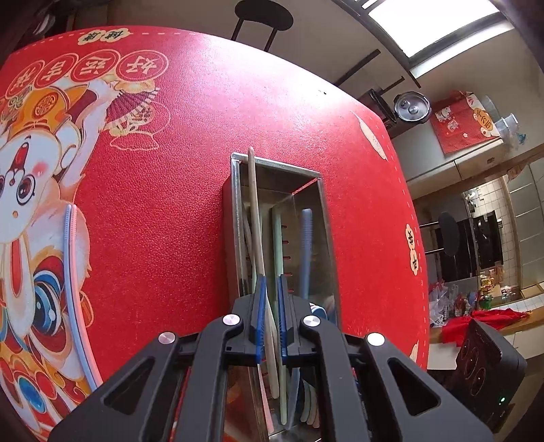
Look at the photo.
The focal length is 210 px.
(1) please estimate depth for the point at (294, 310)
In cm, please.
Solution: About 9.2 cm.
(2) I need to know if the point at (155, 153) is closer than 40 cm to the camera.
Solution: Yes.
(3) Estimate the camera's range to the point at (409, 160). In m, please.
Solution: About 1.408 m.
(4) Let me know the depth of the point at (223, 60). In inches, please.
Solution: About 9.5 in.
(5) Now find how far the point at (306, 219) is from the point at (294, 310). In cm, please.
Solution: About 12.7 cm.
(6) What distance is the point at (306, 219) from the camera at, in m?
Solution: About 0.208 m.
